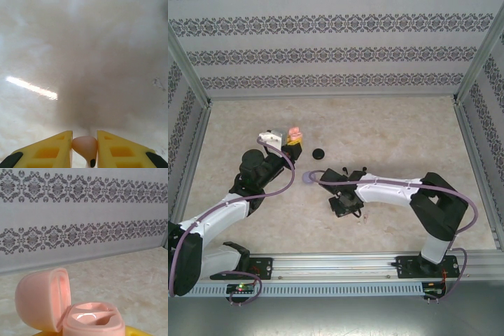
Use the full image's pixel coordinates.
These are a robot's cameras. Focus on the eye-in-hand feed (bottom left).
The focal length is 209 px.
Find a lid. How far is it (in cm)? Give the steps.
Pixel: (42, 299)
Edge pixels: (40, 271), (45, 331)
Size in the image = √((45 - 40)² + (331 - 271)²) = 60 px
Real size ≈ 2.0 cm
Depth = focal length · real size / size in the image = 209 · 2.0 / 60 = 7.0 cm
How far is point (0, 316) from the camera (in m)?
0.397
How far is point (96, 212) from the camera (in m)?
0.619
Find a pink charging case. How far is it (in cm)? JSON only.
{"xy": [91, 328], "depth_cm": 6.0}
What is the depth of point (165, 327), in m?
0.447
